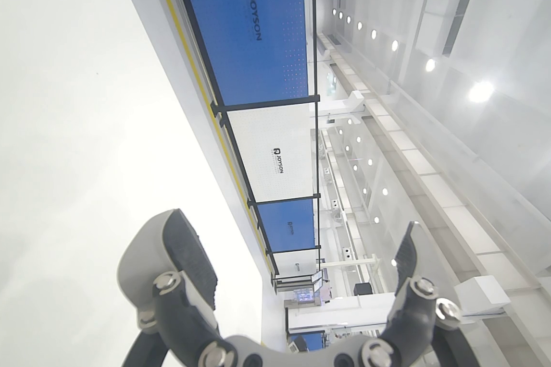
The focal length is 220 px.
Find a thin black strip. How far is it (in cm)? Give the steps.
Pixel: (309, 99)
Endpoints: (218, 109), (319, 97)
Span in pixels = √((319 − 218)² + (109 − 97)²) = 102 px
Physical span ≈ 98.2 cm
Distance from the camera = focal length × physical span / span in pixels = 220 × 98.2 / 102 = 211.8 cm
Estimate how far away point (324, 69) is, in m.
6.974
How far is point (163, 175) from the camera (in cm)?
34.4
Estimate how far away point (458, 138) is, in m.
3.950
